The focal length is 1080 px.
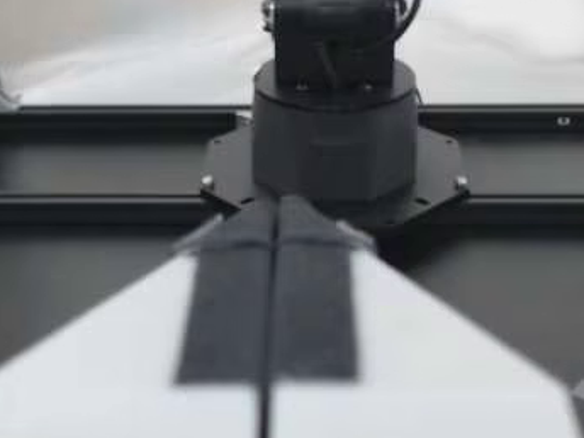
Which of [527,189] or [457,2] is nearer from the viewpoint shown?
[527,189]

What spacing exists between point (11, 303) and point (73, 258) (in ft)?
0.22

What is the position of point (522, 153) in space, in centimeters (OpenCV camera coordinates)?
(19.0, -5.4, 90.3)

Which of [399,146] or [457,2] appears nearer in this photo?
[399,146]

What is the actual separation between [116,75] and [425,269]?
0.43 meters

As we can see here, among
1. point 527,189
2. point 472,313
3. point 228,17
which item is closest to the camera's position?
point 472,313

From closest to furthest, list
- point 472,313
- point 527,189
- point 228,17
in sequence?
point 472,313 < point 527,189 < point 228,17

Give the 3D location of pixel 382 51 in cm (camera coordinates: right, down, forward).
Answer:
(6.0, -11.0, 71.6)

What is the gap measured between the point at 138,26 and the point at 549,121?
39.4 centimetres

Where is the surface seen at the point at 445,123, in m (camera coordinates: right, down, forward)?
(0.134, -0.084, 0.949)

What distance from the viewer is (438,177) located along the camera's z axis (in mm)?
801

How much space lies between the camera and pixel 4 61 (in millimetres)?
1037

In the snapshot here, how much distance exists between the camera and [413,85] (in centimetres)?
74.5

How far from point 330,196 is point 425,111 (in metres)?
0.23

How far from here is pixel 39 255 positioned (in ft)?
2.55

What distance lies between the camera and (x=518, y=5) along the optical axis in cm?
107.8

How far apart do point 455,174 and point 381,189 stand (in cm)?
7.6

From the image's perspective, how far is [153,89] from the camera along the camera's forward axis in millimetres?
1019

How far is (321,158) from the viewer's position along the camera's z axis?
0.74 metres

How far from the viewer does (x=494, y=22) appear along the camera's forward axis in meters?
1.09

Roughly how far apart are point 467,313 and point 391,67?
0.564 feet

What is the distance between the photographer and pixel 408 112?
752 mm

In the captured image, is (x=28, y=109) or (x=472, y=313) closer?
(x=472, y=313)
